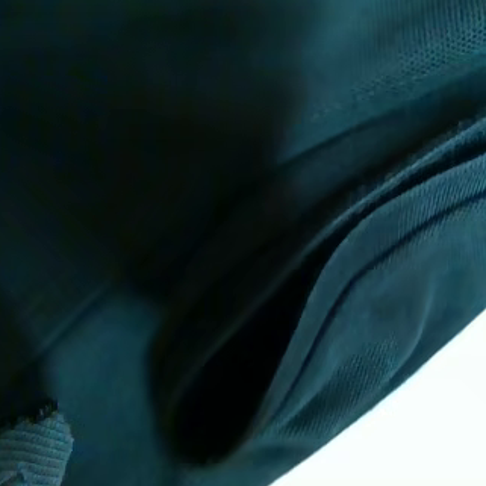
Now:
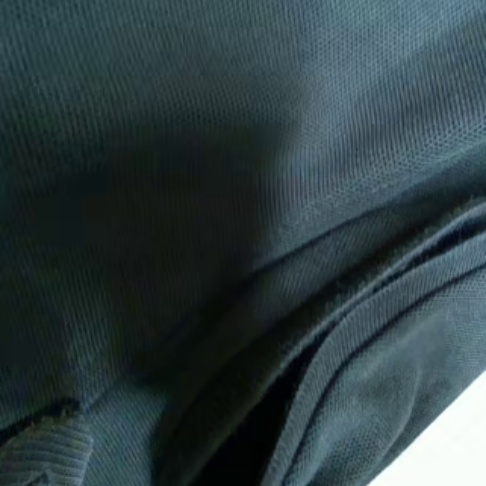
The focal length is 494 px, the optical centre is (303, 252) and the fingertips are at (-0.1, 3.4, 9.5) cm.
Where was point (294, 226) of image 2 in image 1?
[312, 121]
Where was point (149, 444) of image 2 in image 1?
[145, 355]
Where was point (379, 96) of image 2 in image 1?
out of view
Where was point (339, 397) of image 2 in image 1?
[352, 309]
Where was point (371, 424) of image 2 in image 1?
[383, 342]
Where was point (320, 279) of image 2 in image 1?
[336, 181]
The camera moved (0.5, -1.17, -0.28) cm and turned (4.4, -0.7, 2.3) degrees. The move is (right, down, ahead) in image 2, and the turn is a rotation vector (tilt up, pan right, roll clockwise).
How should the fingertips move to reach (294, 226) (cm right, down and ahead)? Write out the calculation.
Match in image 1: (312, 121)
Lens distortion: small
Without the rotation = (312, 121) rotated by (-4.4, 0.7, -2.3) degrees = (313, 160)
Shift in y = 160 − 226 = -66 px
Pixels from centre = 160 − 252 = -92 px
Depth = (focal length × move down − pixels from centre × move ahead) ÷ shift = (494 × (-1.17) − (-92) × (-0.28)) ÷ (-66) = (-577.98 − 25.76) ÷ (-66) = -603.74 ÷ (-66) = 9.1 cm
Right of the camera = (x − centre x) × depth ÷ focal length = (294 − 303) × 9.1 ÷ 494 = -0.2 cm
Down from the camera = (y − centre y) × depth ÷ focal length = (226 − 252) × 9.1 ÷ 494 = -0.5 cm
From the fingertips = (right, down, depth) − fingertips = (-0.2, -0.5, 9.1) − (-0.1, 3.4, 9.5) = (-0.1, -3.9, -0.4) cm
Between the fingers? no
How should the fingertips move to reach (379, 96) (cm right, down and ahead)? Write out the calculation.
Match in image 1: out of view, so can't triangulate
Depth by eye ≈ 9.8 cm
Right of the camera = (x − centre x) × depth ÷ focal length = (379 − 303) × 9.8 ÷ 494 = 1.5 cm
Down from the camera = (y − centre y) × depth ÷ focal length = (96 − 252) × 9.8 ÷ 494 = -3.1 cm
From the fingertips = (right, down, depth) − fingertips = (1.5, -3.1, 9.8) − (-0.1, 3.4, 9.5) = (1.6, -6.5, 0.3) cm
Between the fingers? no
